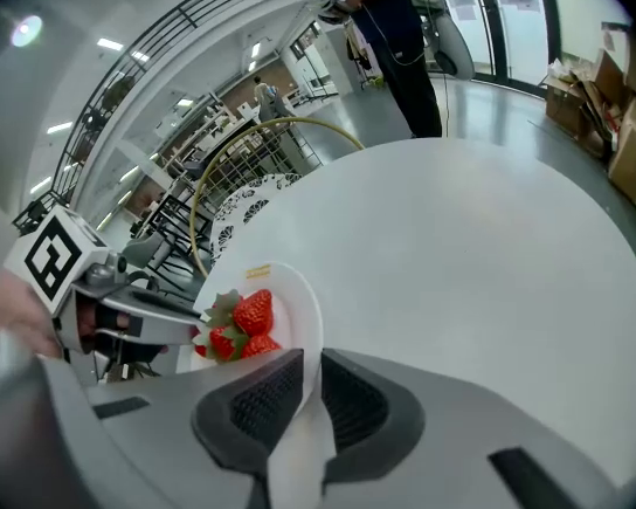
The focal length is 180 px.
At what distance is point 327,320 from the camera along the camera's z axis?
4.98 inches

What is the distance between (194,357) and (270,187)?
487 millimetres

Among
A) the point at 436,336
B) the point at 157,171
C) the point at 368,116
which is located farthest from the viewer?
the point at 157,171

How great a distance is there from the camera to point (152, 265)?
53.94 inches

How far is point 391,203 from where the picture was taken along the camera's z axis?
0.161m

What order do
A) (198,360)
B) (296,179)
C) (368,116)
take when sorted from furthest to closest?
(368,116)
(296,179)
(198,360)

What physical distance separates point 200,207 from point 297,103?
141.45 inches

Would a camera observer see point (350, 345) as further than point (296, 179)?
No

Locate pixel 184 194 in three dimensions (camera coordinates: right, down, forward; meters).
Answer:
(-2.186, -1.015, 2.423)

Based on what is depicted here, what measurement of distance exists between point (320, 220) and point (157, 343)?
0.205m

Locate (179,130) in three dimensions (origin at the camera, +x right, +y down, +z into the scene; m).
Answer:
(-3.051, -2.840, 2.887)

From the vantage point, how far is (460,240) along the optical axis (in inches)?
4.39

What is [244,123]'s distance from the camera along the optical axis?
1.220m

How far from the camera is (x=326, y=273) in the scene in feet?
0.493

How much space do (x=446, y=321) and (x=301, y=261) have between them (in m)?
0.129

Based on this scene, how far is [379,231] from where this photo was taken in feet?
0.492

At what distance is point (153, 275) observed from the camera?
1413 mm

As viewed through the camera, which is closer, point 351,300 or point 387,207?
point 351,300

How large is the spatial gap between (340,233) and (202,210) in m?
3.223

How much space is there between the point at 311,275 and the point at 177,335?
5.65 inches

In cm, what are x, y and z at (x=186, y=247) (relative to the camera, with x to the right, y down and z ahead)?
(-182.4, -12.0, 211.2)

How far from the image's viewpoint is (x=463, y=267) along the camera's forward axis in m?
0.101

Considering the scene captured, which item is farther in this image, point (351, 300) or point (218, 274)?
point (218, 274)
